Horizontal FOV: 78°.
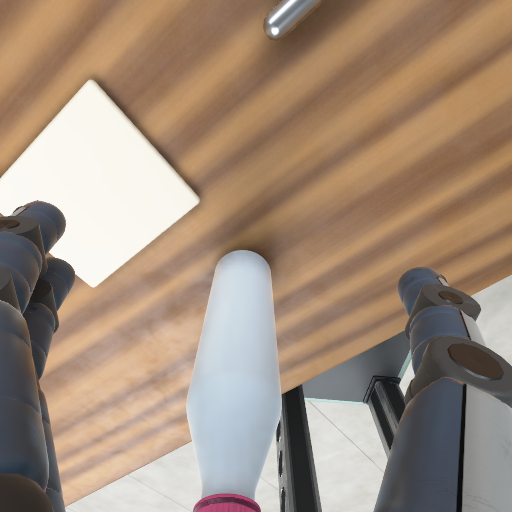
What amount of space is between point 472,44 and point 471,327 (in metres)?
0.263

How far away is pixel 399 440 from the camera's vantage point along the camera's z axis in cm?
6.4

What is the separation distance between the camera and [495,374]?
7.4 centimetres

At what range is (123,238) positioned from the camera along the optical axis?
31.5 centimetres

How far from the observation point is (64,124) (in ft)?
0.871

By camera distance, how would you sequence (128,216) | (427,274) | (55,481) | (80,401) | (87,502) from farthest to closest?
(87,502) > (80,401) > (128,216) > (427,274) > (55,481)

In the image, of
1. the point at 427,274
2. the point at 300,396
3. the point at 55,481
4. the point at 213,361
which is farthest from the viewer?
the point at 300,396

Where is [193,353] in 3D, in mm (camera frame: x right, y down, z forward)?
(-78, 122, 397)

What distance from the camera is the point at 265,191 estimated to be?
301mm

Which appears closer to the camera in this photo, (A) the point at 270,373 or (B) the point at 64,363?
(A) the point at 270,373

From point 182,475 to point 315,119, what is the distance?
7.207 ft

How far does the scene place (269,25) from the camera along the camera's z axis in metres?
0.221

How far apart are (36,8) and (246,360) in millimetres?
297

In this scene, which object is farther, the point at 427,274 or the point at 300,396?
the point at 300,396

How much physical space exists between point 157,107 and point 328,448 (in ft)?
6.452

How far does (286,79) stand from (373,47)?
0.231ft

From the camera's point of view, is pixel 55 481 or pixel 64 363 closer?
pixel 55 481

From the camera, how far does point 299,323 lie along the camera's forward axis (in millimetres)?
375

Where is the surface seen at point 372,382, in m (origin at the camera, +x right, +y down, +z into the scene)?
(0.415, 0.450, 1.128)

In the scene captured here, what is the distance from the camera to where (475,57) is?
0.250 meters

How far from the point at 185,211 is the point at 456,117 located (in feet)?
0.828

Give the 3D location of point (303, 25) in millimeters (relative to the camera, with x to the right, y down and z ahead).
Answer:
(36, -175, 241)

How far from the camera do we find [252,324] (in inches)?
8.89
